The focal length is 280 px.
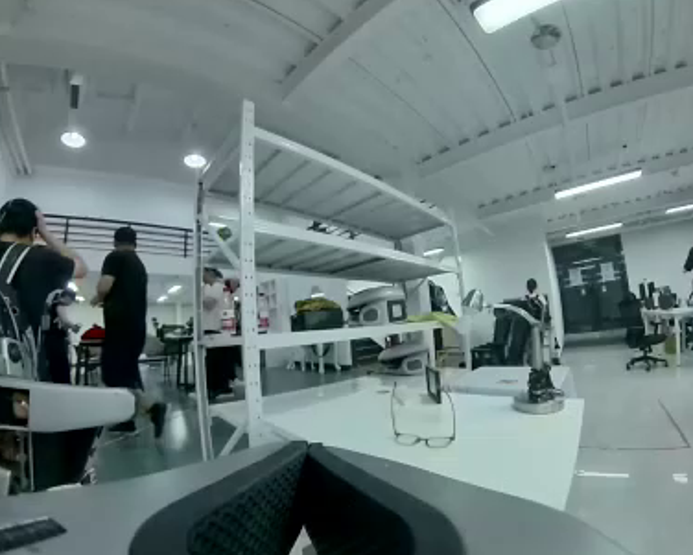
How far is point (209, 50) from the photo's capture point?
1.484 m

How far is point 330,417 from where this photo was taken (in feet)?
2.569

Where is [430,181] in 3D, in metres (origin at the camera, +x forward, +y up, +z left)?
(3.566, 1.262, -1.112)

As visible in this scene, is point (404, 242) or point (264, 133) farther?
point (404, 242)

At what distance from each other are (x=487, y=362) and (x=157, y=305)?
5579 mm

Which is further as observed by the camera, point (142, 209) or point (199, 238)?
point (142, 209)

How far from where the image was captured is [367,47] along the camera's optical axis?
1691mm

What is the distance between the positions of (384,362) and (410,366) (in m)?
0.236

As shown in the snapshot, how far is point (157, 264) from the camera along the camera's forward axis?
4936 millimetres

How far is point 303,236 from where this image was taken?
1101 millimetres

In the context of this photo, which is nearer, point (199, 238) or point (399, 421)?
point (399, 421)

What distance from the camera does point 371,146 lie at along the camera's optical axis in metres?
2.890

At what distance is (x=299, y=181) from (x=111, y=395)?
4.893ft

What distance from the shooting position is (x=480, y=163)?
3.298 m

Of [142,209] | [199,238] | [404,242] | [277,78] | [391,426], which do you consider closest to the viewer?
[391,426]

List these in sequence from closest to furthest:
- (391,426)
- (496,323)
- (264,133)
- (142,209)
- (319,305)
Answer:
(391,426) < (264,133) < (319,305) < (496,323) < (142,209)

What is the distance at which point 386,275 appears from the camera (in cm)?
220.9

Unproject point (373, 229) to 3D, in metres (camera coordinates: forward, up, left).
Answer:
(2.397, 0.414, -0.233)

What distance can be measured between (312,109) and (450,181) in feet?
7.492

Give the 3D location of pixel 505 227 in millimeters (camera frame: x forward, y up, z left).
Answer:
(5045, 977, -3063)

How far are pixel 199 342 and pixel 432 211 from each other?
1843mm

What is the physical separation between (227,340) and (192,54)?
6.354 ft

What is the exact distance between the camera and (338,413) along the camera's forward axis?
2.667 feet
